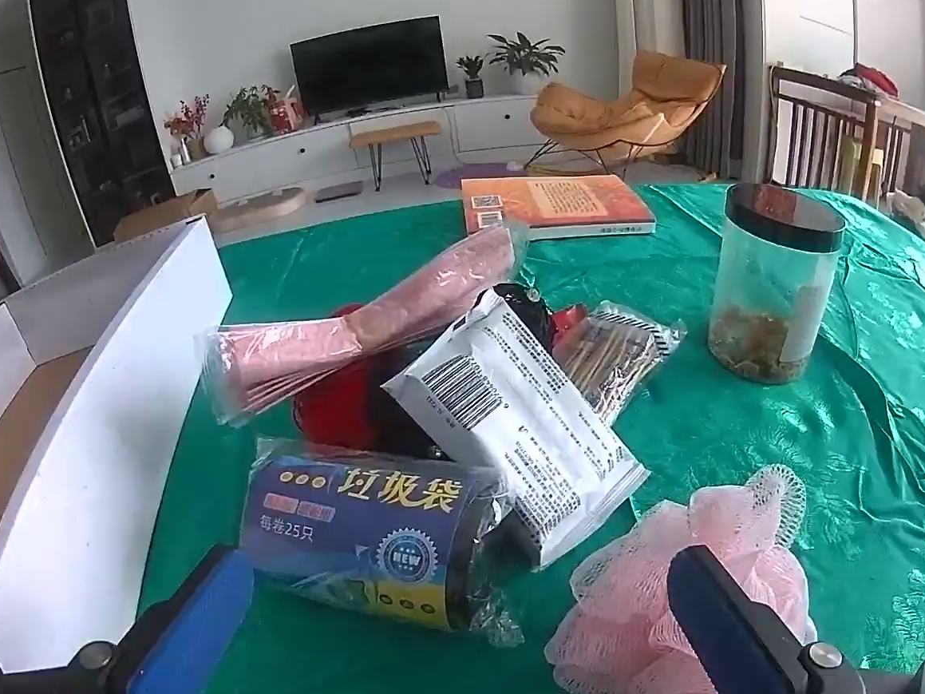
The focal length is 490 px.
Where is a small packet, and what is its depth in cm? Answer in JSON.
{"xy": [372, 533], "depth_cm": 18.8}
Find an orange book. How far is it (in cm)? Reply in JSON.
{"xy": [576, 205], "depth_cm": 51.9}
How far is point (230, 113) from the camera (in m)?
2.362
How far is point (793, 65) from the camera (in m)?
1.628
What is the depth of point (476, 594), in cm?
18.6
